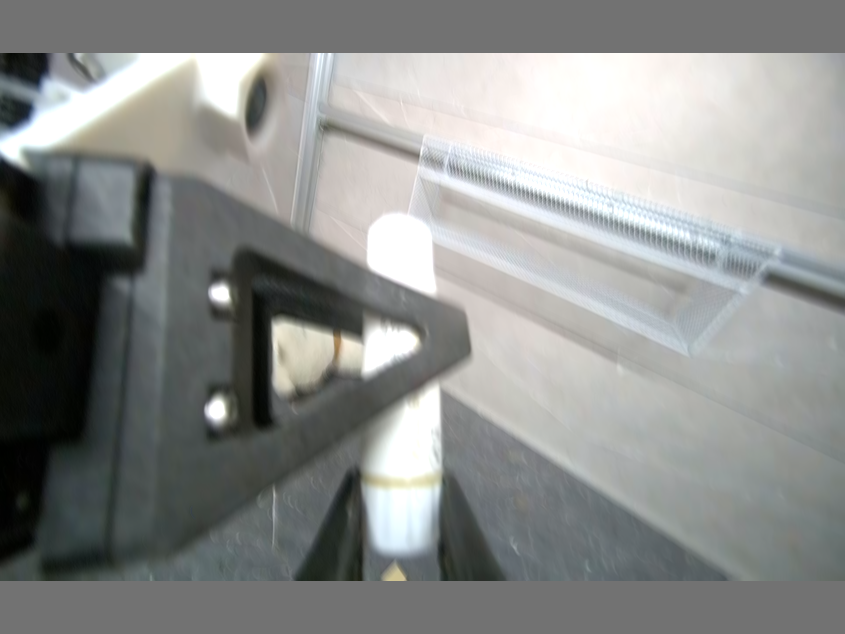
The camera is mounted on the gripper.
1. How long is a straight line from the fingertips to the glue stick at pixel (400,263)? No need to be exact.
around 67 millimetres
